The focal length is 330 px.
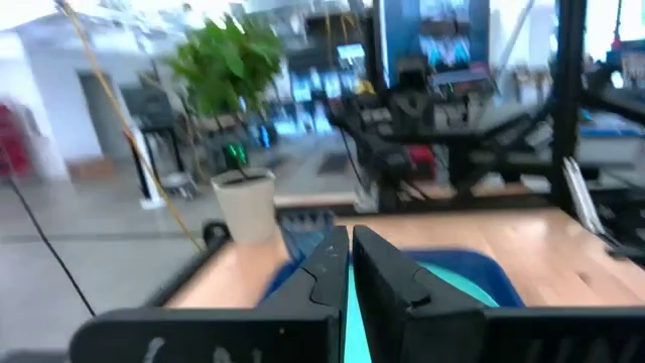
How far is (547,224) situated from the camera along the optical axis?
2.028 ft

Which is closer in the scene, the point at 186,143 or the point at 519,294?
the point at 519,294

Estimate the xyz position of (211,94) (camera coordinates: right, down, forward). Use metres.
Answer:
(-0.202, -0.160, 0.575)

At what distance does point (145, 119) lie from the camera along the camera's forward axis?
3.872 metres

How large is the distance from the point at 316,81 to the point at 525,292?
12.365ft

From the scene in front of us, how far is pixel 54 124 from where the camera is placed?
15.085 ft

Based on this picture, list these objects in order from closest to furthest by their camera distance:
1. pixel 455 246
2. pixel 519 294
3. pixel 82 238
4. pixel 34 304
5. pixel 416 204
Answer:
pixel 519 294 → pixel 455 246 → pixel 416 204 → pixel 34 304 → pixel 82 238

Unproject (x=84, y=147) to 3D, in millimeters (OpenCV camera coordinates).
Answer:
(-3585, -553, 4803)

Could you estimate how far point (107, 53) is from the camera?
414.7cm

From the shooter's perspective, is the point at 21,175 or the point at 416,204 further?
the point at 21,175

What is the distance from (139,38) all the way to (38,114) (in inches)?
72.23

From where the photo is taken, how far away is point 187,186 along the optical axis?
4.008 m

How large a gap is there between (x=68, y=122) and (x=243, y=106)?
17.909 ft

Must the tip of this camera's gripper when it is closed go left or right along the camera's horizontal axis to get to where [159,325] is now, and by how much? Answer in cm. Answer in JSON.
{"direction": "left", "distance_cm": 2.8}

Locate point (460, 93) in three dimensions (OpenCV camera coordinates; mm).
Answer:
(225, -153, 543)

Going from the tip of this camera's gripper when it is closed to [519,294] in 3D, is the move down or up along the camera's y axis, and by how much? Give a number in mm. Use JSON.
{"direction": "down", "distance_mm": 132}

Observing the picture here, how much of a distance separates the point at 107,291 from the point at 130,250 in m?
0.627

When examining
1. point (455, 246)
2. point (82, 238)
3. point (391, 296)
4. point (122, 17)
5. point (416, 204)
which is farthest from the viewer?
point (122, 17)

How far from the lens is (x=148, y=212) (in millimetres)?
3626

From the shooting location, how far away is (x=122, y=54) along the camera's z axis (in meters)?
4.212

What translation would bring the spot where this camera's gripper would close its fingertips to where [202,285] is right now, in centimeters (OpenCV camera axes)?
(-22.7, 15.9, 46.3)

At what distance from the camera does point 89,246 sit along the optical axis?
290.9 centimetres

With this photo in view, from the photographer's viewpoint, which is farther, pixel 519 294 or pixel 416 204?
pixel 416 204

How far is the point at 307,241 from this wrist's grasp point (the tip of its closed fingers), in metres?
0.434

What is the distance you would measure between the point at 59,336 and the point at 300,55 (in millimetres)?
3362

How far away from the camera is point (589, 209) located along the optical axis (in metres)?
0.569

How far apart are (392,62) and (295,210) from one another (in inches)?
16.83
